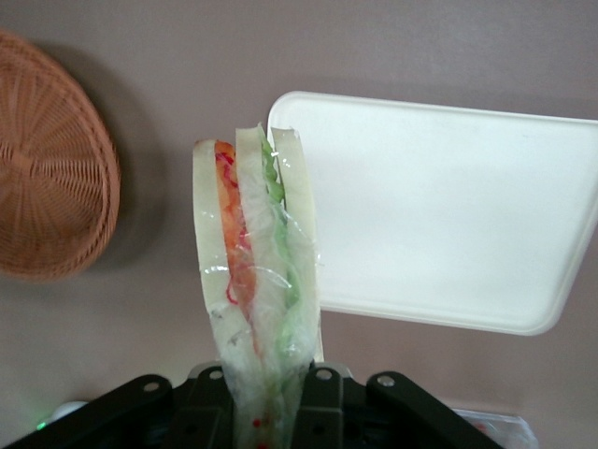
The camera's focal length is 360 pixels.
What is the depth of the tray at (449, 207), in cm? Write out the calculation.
Actual size ≈ 27.0 cm
Edge pixels: (418, 321), (439, 106)
Size in the image = √((439 - 418)² + (321 - 106)²) = 216 px
Depth = focal length × actual size / size in the image = 360 × 27.0 / 216 = 45.0 cm
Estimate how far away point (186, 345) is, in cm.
54.2
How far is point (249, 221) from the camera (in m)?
0.14
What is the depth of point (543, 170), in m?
0.40
